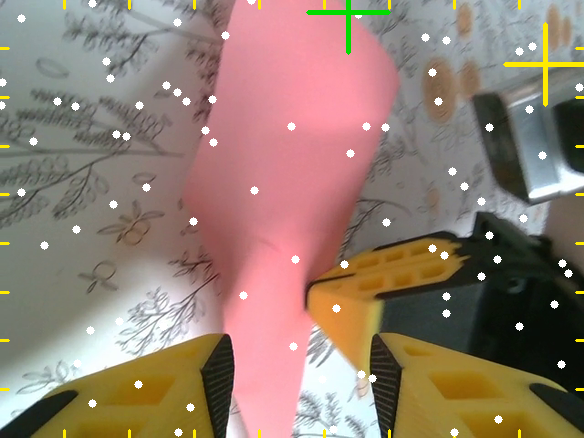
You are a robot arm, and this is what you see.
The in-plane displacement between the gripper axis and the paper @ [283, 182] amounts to 7 millimetres left and 23 millimetres up.
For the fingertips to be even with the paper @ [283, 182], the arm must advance 65 millimetres.
